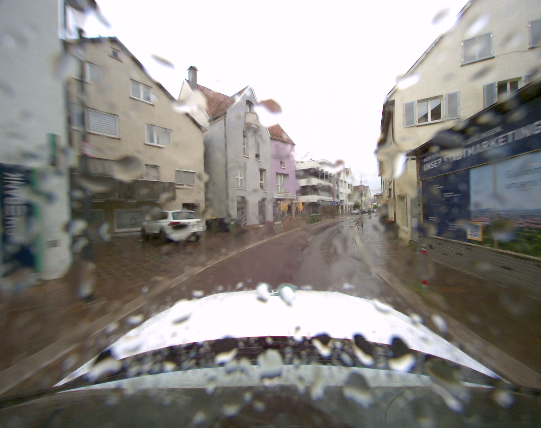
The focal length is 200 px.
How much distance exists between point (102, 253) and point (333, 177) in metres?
52.2

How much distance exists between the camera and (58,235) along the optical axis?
4.65 meters

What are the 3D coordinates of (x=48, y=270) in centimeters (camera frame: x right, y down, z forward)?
(-505, 128, 454)

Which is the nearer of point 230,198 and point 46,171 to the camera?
point 46,171

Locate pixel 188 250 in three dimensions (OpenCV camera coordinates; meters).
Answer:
(-4.04, 1.77, 9.59)

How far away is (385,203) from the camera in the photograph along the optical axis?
23751mm

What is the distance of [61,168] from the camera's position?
470cm

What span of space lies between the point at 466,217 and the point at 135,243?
1598 cm

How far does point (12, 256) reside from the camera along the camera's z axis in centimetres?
407

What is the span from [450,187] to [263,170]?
54.4 ft

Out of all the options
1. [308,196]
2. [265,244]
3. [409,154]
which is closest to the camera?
[409,154]

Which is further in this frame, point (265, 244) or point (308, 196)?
point (308, 196)

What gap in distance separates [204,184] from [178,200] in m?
2.52

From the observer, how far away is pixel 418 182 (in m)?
7.13

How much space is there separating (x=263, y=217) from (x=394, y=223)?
445 inches

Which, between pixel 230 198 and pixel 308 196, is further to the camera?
pixel 308 196

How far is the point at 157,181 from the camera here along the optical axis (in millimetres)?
12351

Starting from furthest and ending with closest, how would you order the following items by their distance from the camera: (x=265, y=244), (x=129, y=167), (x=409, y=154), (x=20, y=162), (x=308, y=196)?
(x=308, y=196)
(x=129, y=167)
(x=265, y=244)
(x=409, y=154)
(x=20, y=162)

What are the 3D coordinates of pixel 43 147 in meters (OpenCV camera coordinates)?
(-5.14, -1.45, 4.52)

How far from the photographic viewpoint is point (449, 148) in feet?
18.1

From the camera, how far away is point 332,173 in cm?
5275

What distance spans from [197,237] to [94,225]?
718cm

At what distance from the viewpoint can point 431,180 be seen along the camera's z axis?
20.7 ft
